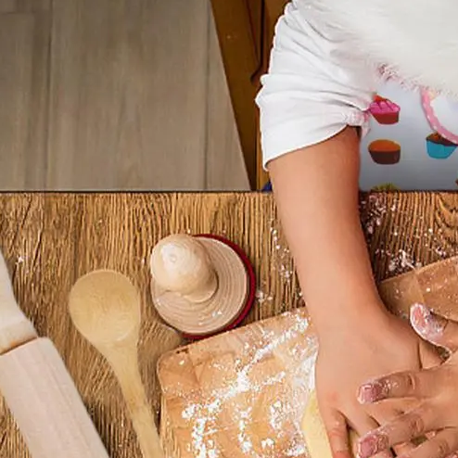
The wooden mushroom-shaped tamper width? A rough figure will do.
Best guess: 0.07 m.

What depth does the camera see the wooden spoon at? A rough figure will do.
0.93 m or so.

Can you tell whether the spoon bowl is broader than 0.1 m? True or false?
false

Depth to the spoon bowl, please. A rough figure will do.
Maybe 0.93 m.

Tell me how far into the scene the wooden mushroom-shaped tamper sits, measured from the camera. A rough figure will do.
Maybe 0.89 m.

